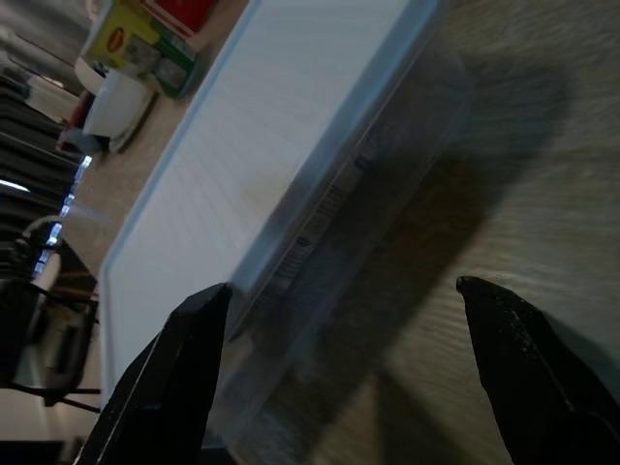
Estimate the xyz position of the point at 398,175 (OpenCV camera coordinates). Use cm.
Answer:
(3.6, -2.3, 16.0)

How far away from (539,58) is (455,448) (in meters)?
0.13

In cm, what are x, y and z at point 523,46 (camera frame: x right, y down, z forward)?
(7.9, -6.8, 14.3)

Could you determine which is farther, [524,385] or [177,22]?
[177,22]

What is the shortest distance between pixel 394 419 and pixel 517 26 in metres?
0.15

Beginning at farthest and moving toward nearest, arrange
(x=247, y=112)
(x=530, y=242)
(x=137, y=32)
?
(x=137, y=32)
(x=247, y=112)
(x=530, y=242)

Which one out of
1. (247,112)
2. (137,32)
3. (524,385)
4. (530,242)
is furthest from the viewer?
(137,32)

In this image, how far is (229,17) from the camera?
46.2 cm

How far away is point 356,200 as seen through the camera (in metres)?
0.17

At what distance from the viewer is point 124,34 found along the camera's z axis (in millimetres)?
428

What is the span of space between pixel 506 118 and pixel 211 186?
0.386 feet

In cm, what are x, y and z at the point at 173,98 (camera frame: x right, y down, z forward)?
(-17.5, -17.0, 49.8)

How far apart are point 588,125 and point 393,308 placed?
0.08 metres

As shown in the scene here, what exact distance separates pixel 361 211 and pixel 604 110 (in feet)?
0.29

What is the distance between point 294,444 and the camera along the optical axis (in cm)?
15.3

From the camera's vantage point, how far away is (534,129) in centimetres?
12.8

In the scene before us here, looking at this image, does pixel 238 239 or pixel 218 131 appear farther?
pixel 218 131

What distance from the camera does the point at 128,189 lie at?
19.81 inches

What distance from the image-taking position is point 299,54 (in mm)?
160

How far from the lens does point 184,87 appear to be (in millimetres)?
485

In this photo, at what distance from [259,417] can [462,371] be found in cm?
10.0

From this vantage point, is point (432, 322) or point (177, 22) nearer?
point (432, 322)

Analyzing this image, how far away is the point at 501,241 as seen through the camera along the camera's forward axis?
123mm
